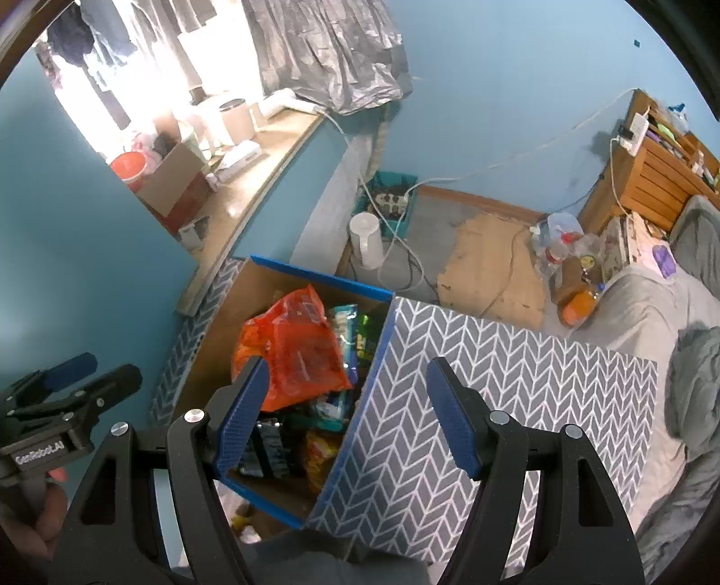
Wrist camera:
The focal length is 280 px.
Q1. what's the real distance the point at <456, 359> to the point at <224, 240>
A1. 489 millimetres

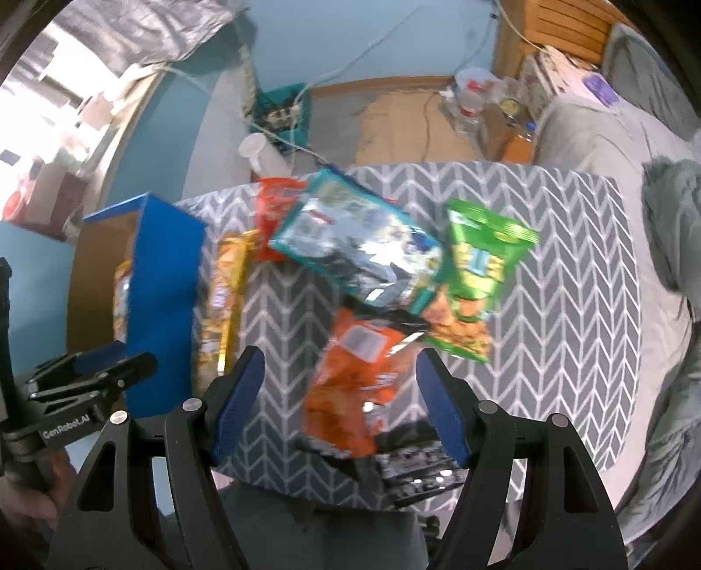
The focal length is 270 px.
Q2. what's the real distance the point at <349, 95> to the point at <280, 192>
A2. 1224 millimetres

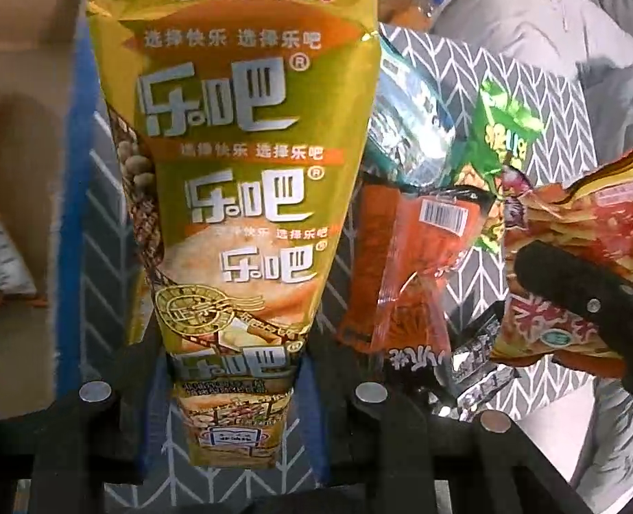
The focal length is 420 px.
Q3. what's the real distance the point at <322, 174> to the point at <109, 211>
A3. 231 millimetres

